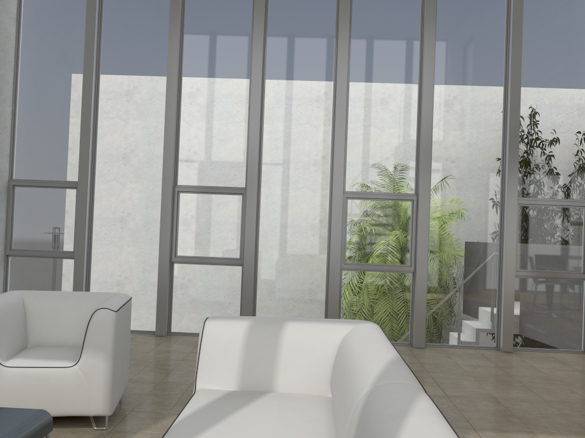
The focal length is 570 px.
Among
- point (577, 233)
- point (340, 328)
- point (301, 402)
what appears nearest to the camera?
point (301, 402)

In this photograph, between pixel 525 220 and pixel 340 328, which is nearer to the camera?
pixel 340 328

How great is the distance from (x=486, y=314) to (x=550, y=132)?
6.79ft

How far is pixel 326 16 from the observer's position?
20.2 feet

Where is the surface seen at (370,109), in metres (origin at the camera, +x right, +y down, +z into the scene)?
(0.85, -1.19, 6.13)

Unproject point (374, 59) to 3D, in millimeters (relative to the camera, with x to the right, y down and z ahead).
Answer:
(890, -1731, 6137)

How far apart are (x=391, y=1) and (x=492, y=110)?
5.29 ft

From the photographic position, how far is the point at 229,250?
614 cm

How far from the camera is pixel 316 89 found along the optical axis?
6.15 metres

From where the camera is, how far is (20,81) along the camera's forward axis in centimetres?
627

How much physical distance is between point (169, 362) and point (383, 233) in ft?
8.54

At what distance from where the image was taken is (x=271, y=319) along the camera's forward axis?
2.99 metres

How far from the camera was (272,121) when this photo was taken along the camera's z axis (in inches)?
242

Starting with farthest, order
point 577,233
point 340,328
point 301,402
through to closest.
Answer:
1. point 577,233
2. point 340,328
3. point 301,402

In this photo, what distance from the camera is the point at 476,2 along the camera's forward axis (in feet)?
20.1

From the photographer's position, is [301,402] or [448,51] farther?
[448,51]

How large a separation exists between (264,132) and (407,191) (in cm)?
168

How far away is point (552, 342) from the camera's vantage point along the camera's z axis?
19.7ft

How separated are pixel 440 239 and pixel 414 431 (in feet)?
16.1

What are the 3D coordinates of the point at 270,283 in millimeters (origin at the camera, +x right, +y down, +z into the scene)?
(-238, 697, 6124)

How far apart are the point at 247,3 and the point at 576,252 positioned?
4445 mm

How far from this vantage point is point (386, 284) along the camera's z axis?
6.08 metres

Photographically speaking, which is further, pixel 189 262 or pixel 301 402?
pixel 189 262
